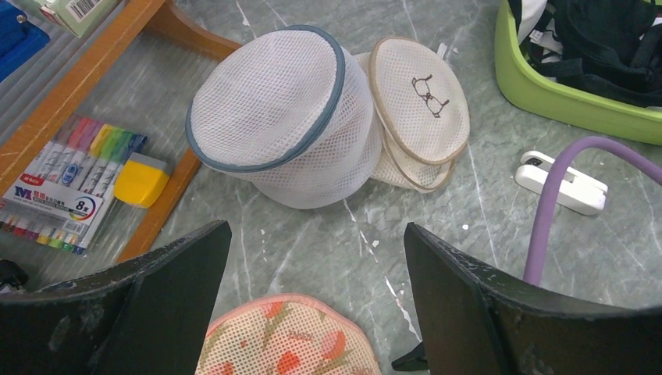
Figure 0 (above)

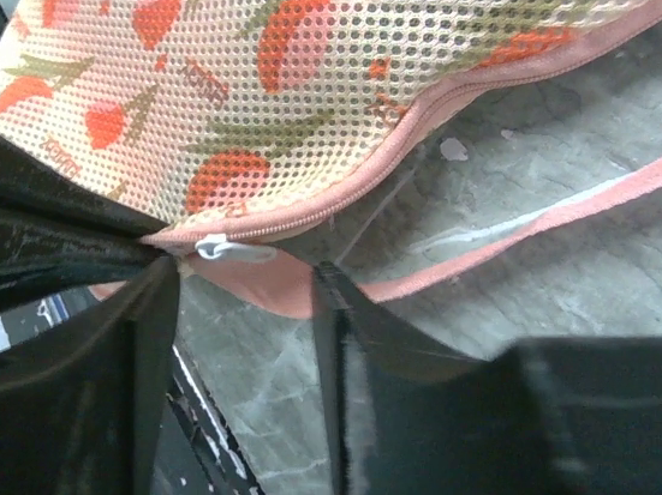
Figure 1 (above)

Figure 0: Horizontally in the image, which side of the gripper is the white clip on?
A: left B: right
B
